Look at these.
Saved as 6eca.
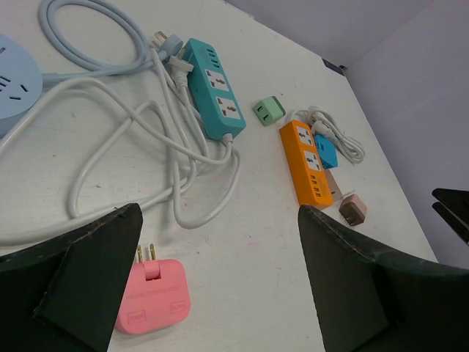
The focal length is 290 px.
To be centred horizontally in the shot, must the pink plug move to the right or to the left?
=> right
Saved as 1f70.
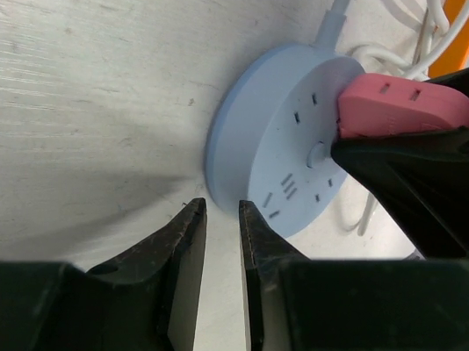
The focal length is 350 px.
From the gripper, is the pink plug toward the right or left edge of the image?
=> right
